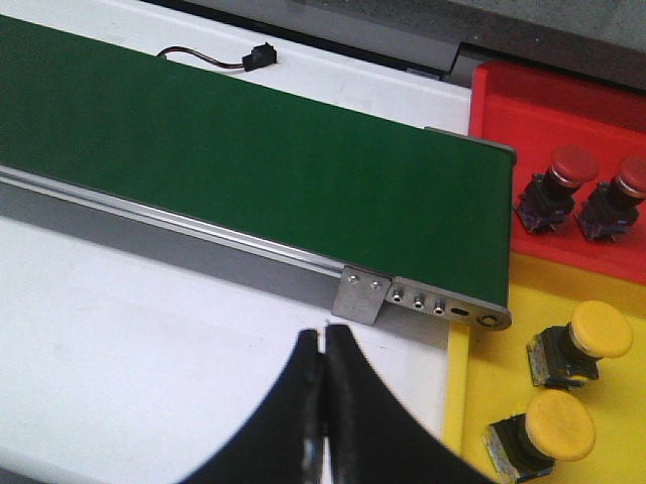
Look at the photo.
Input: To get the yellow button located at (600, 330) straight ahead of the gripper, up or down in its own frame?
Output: To aim directly at the yellow button located at (600, 330), the end effector must shift, in its own frame, down.
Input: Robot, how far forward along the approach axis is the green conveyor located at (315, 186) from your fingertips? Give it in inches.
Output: Still 10.0 inches.
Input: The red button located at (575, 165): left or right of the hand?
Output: From what I can see, right.
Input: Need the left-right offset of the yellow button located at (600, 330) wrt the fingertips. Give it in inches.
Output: 6.8 inches right to line up with the yellow button located at (600, 330).
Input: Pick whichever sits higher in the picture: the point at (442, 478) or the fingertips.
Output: In the picture, the fingertips appear higher than the point at (442, 478).
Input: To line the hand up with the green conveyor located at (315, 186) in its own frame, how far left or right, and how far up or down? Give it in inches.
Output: To center the green conveyor located at (315, 186) on the tool axis, the gripper moves 0.2 inches left and 1.0 inches down.
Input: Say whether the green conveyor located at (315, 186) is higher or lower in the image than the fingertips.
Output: The green conveyor located at (315, 186) is higher in the image.
